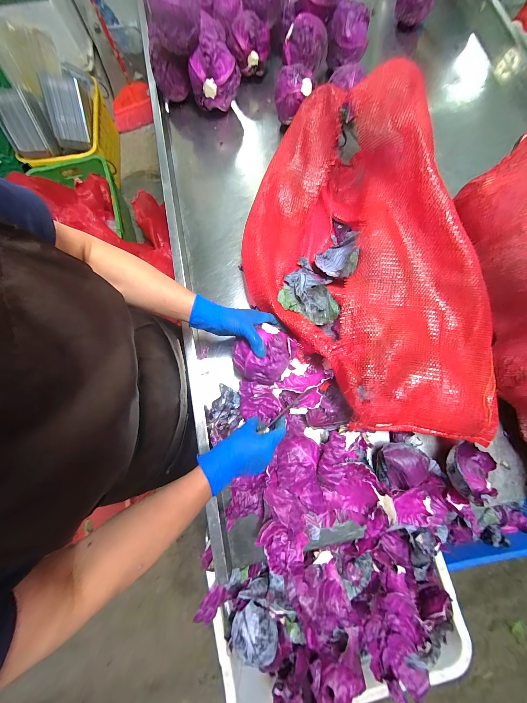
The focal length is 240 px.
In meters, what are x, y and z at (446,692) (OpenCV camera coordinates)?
(0.767, 1.428, 0.990)

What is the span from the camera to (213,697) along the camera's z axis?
39.78 inches

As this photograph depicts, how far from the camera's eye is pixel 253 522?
1.534 feet

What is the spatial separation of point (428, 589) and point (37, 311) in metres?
0.873

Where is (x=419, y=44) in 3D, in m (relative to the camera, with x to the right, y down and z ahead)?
(0.630, -1.235, 0.953)

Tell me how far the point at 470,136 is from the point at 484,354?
741mm

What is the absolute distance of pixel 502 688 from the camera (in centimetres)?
95.1

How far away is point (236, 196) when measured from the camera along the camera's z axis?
63.3cm

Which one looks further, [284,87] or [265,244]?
[284,87]

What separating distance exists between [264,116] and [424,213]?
60.5 cm

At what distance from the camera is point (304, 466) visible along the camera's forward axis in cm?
43.5

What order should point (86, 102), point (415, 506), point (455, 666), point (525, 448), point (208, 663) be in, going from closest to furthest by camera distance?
point (415, 506), point (525, 448), point (455, 666), point (208, 663), point (86, 102)

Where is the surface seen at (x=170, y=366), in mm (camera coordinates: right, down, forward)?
(-160, 25, 408)

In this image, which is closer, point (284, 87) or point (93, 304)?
point (93, 304)

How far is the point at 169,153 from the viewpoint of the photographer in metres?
0.640

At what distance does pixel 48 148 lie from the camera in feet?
4.057

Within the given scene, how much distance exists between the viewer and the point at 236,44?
63.5cm

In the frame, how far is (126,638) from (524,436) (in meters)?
1.758

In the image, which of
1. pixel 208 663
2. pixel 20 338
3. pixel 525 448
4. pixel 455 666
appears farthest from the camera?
pixel 208 663

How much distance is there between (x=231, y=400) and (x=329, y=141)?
2.050 ft

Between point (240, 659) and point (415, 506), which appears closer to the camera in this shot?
point (415, 506)

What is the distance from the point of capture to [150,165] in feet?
5.353

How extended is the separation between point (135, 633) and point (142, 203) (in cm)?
214.3
